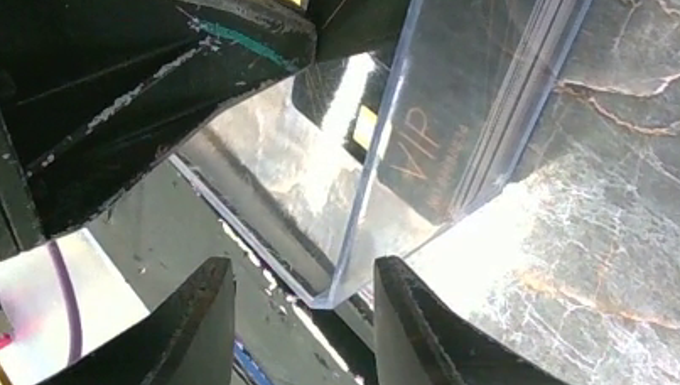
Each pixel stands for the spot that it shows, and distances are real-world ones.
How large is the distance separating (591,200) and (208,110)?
0.294ft

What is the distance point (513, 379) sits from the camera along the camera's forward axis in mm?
84

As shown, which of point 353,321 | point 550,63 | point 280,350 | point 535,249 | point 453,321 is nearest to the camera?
point 453,321

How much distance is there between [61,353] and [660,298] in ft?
1.70

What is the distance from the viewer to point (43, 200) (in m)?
0.14

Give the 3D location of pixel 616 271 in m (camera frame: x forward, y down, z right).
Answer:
(0.172, 0.018, 0.064)

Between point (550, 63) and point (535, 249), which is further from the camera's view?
point (535, 249)

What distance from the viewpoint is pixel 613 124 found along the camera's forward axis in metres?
0.16

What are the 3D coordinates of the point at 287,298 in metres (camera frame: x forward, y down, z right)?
(0.285, 0.041, -0.021)

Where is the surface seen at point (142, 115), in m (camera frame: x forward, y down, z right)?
(0.147, -0.016, -0.040)

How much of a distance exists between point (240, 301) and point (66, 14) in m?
0.21

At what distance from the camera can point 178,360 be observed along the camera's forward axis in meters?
0.09

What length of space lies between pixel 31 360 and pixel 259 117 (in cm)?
52.4

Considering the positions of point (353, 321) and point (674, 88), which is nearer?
point (674, 88)

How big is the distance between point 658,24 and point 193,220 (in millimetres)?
221

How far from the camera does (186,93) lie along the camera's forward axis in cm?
15.2

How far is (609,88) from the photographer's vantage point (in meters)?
0.16

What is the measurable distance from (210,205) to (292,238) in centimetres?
5.2

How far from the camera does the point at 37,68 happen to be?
12.3 cm

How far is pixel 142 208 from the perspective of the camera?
1.151 ft

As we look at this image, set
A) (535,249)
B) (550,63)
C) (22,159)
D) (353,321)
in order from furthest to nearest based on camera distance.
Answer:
(353,321) > (535,249) > (550,63) > (22,159)

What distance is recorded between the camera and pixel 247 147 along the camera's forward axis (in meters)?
0.27

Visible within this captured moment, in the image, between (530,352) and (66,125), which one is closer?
(66,125)
